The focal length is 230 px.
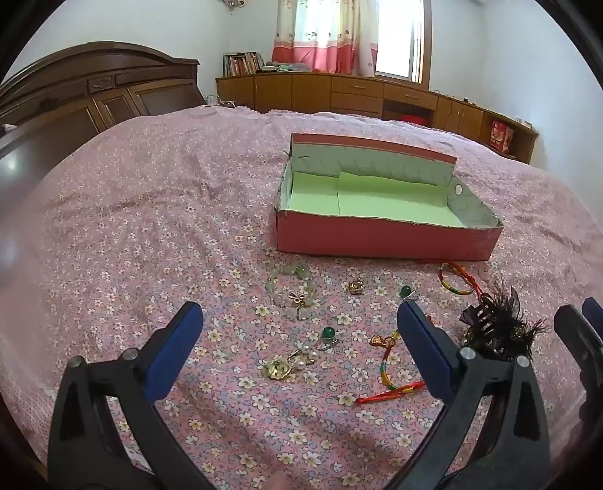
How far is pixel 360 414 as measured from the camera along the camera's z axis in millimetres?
116

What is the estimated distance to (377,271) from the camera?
215 mm

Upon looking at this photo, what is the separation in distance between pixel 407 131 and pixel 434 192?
2.434ft

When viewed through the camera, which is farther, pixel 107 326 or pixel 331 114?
pixel 331 114

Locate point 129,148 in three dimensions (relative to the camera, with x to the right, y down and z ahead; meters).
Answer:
(-0.448, -0.245, 0.461)

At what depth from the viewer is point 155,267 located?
0.210 metres

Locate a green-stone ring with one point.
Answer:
(326, 335)

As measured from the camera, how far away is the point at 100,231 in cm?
24.3

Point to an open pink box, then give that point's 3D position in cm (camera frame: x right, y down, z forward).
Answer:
(384, 239), at (8.2, -0.1, 20.9)

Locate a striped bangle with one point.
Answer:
[454,279]

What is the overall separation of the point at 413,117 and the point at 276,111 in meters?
1.588

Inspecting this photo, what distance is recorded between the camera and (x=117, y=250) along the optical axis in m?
0.224

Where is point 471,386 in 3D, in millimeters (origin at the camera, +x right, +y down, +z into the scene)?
(51, 43, 43)

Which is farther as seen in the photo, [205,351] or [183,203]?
[183,203]

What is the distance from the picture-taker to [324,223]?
0.669 ft

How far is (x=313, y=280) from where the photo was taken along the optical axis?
0.208 meters

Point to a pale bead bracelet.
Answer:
(292, 292)

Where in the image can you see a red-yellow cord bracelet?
(390,371)

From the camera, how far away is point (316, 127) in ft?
1.906

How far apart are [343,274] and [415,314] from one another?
5.06 inches

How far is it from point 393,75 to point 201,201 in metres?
2.734

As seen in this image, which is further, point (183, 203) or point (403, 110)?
point (403, 110)
